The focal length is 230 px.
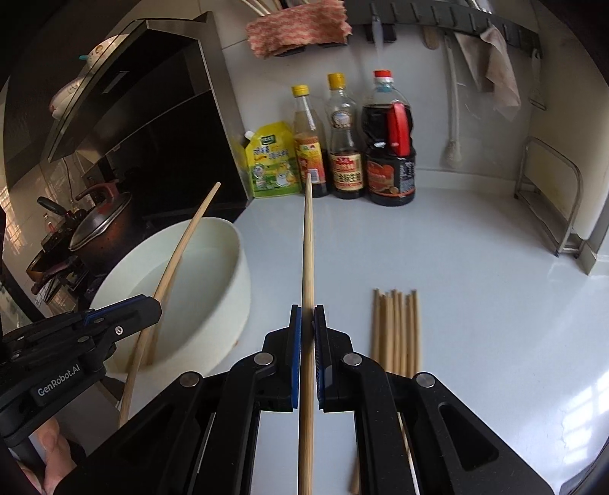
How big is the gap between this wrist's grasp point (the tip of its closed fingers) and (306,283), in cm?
2.5

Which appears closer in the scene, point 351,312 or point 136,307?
point 136,307

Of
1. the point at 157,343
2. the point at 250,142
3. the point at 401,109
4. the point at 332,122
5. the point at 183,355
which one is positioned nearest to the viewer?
the point at 183,355

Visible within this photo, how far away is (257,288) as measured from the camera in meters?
0.334

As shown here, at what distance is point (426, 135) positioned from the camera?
39.9cm

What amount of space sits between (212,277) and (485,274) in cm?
40.2

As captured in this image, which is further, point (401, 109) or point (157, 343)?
point (401, 109)

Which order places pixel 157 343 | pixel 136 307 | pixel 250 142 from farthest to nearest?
pixel 250 142 > pixel 157 343 > pixel 136 307

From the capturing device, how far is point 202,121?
0.417 metres

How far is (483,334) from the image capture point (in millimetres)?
205

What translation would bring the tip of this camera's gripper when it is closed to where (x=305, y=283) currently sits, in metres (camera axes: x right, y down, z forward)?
(-0.001, -0.022, 0.011)

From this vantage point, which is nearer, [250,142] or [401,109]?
[401,109]

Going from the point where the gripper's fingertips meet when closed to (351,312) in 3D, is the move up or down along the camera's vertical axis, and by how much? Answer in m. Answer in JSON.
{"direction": "down", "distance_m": 0.027}

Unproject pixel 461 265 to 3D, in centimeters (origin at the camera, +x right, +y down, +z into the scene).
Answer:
(22.5, 0.8, 28.7)

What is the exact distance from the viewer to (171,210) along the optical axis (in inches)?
24.99

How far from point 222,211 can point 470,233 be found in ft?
1.803

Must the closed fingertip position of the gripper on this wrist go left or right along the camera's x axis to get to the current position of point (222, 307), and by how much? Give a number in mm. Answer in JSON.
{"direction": "left", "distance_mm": 81}

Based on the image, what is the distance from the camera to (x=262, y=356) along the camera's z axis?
0.080 m

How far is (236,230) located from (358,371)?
0.267m

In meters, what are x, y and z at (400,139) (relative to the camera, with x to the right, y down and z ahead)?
(0.159, -0.203, 0.333)

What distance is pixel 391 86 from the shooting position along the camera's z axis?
30.3 cm

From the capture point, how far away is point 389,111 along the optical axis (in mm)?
317

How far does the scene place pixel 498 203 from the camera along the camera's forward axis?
0.375 m

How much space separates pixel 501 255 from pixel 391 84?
1.110 ft

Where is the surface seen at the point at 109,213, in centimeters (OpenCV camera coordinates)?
(-37.4, -8.9, 32.3)

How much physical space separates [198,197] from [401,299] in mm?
554

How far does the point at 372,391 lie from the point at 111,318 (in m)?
0.138
